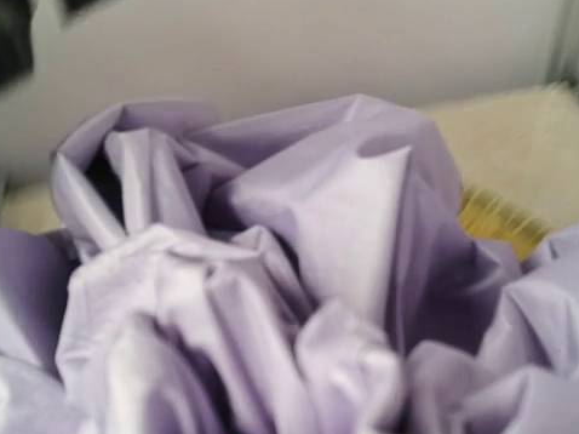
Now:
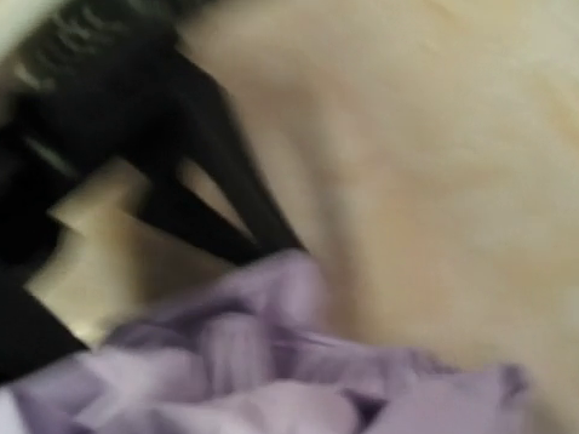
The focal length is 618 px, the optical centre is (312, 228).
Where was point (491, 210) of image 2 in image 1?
out of view
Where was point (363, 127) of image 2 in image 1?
out of view
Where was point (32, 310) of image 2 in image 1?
moved
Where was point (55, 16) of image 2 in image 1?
out of view
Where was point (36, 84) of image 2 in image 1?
out of view
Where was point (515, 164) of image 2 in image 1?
out of view
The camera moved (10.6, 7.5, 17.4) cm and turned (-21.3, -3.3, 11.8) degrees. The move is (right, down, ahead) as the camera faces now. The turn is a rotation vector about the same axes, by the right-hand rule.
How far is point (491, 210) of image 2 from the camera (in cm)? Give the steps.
Same point in image 1: out of view, so can't triangulate
Depth ≈ 23.2 cm
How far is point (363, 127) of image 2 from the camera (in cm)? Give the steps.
Same point in image 1: out of view, so can't triangulate
Depth ≈ 25.8 cm
